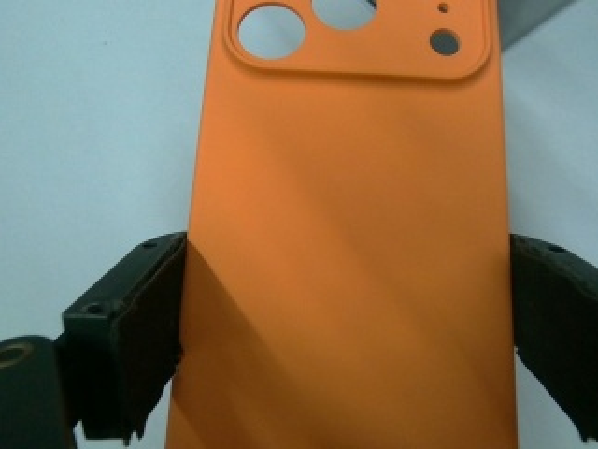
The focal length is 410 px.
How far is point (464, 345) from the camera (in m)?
0.078
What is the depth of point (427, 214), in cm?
8.3
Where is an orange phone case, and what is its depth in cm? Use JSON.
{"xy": [346, 335], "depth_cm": 7.8}
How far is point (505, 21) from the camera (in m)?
0.170
